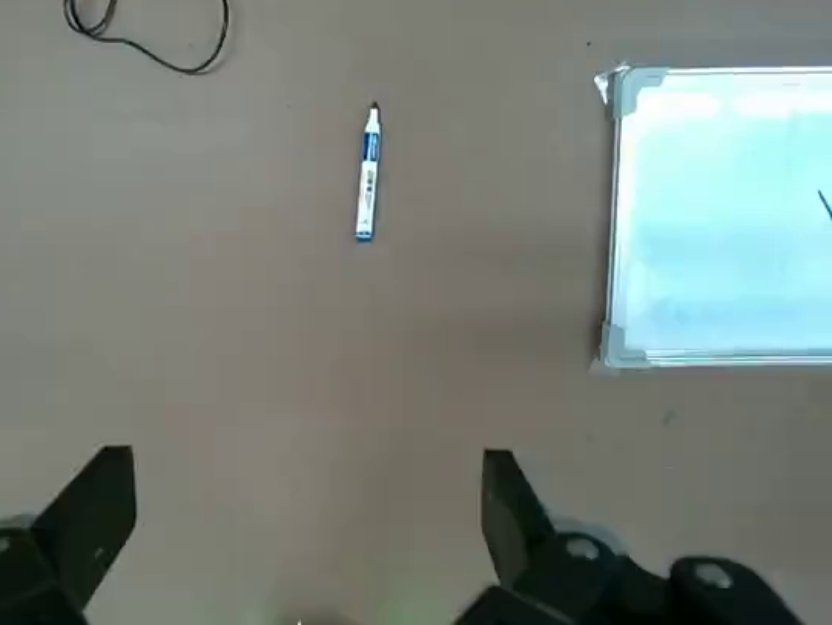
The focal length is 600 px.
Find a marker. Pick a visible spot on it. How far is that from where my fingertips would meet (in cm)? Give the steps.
Where the fingertips would meet: at (311, 458), depth ≈ 15.6 cm
Marker: at (373, 129), depth ≈ 58.5 cm
Ahead = object depth - fingertip depth = 58.5 - 15.6 = 42.9 cm
Right of the fingertips ≈ 3.8 cm
Down from the fingertips ≈ -18.3 cm
Straight-line distance = sqrt(ahead^2 + right^2 + down^2) = sqrt(42.9^2 + 3.8^2 + (-18.3)^2) = 46.8 cm
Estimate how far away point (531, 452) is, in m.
0.632
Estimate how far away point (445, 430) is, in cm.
63.2
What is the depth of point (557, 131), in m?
0.586
